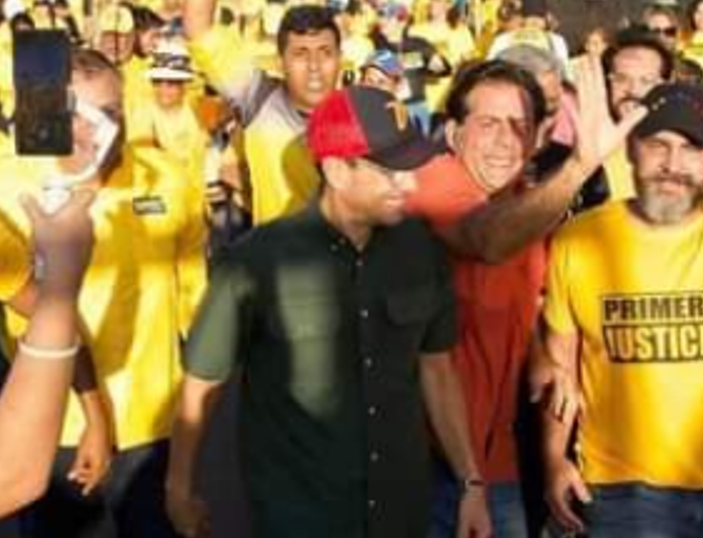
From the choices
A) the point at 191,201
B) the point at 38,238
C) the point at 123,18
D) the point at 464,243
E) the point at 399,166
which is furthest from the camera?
the point at 123,18

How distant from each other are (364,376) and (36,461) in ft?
4.56

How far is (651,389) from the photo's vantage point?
360 centimetres

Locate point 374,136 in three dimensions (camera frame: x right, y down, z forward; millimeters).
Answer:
(49, -297, 3343)

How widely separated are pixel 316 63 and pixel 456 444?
8.08ft

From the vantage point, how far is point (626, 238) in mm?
3626

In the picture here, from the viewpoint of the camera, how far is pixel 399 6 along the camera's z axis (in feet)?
62.7

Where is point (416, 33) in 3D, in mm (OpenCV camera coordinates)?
(571, -2088, 13285)

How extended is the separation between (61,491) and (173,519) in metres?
1.11

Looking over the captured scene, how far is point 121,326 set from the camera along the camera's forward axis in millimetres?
4355

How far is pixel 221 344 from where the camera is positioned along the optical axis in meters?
3.39

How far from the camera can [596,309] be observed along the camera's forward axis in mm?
3655

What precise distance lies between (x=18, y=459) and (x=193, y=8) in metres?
3.87

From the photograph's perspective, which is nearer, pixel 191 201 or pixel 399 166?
pixel 399 166

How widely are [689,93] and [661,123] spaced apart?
0.51 feet

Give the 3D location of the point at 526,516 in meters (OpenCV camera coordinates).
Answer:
(0.53, 0.75, 4.56)

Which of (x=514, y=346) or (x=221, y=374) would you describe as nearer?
(x=221, y=374)

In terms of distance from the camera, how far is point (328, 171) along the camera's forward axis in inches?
134

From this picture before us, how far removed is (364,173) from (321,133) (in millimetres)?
157

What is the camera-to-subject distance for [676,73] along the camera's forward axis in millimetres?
6144

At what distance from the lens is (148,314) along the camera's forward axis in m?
4.43

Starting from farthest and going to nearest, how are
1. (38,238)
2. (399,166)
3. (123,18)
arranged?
(123,18), (399,166), (38,238)

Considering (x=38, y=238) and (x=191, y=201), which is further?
(x=191, y=201)
